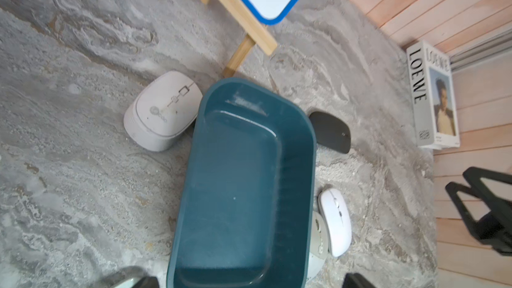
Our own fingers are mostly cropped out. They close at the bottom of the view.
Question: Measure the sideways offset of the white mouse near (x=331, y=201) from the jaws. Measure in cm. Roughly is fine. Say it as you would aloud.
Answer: Fourteen centimetres right

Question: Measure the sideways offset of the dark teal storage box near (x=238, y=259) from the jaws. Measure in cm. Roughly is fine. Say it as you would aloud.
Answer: Two centimetres left

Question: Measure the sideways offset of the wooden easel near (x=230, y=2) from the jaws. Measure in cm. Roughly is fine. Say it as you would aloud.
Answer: Two centimetres left

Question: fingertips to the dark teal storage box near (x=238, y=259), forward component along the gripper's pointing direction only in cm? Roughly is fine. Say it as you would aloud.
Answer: Thirteen centimetres

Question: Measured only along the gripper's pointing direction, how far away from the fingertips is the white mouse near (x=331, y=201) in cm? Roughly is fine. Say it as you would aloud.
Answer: Twenty-three centimetres

